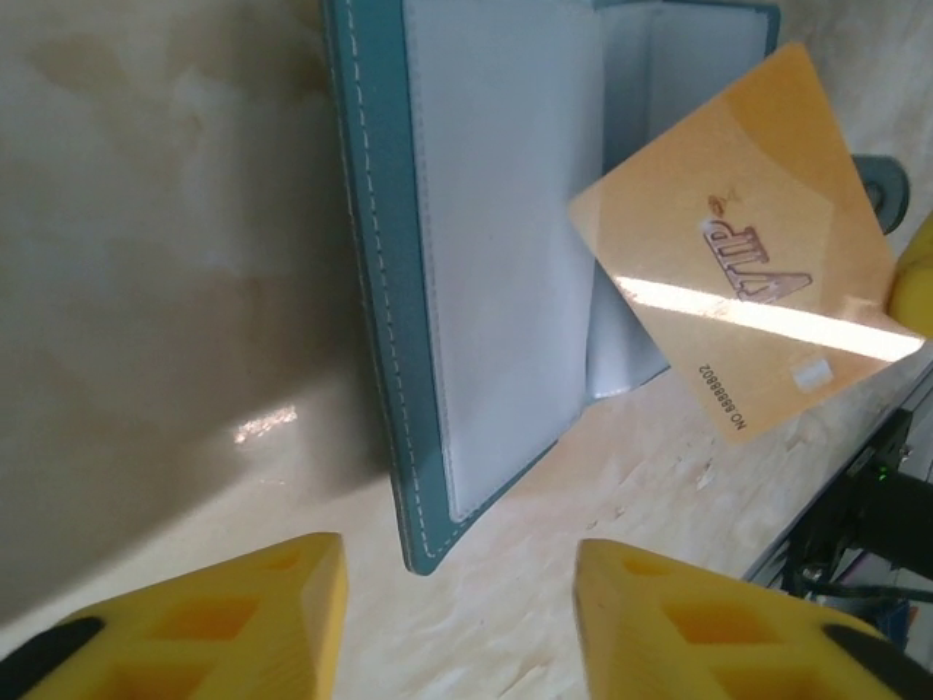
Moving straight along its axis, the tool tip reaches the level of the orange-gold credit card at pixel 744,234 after 6 centimetres.
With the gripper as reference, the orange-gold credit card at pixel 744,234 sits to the right.
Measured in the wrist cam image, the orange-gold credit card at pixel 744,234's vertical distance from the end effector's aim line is 4 centimetres up.
